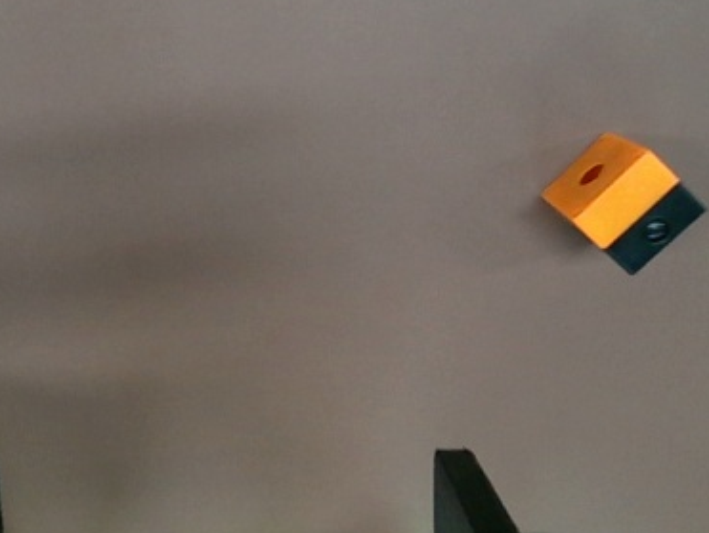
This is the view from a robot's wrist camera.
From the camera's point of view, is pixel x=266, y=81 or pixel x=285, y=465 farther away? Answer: pixel x=285, y=465
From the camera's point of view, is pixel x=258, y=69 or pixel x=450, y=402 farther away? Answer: pixel x=450, y=402
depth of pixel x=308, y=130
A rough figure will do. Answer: approx. 58 centimeters
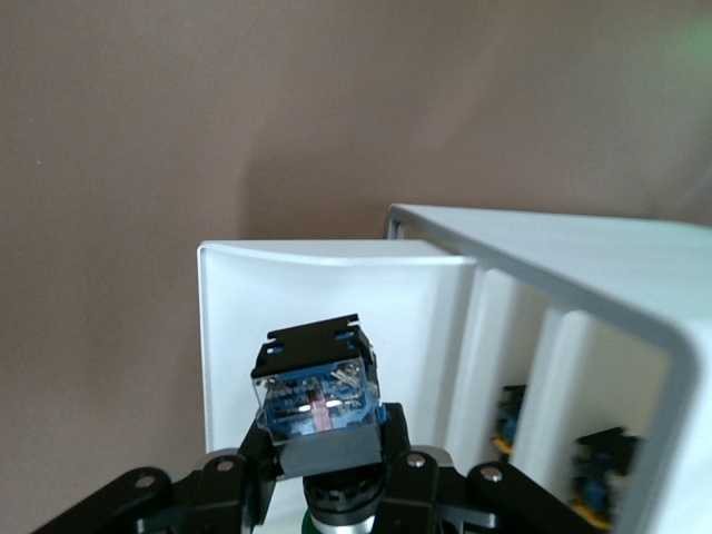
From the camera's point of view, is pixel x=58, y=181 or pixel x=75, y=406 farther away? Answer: pixel x=75, y=406
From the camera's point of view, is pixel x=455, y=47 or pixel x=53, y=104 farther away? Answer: pixel x=455, y=47
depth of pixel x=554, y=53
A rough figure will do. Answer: approx. 39 centimeters
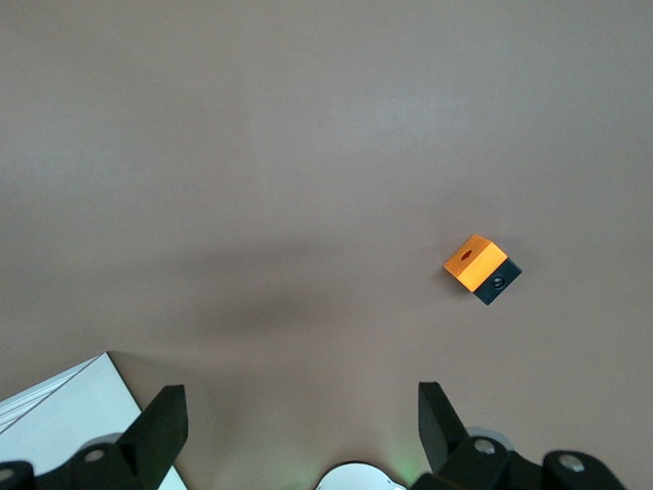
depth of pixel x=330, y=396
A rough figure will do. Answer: approx. 69 centimeters
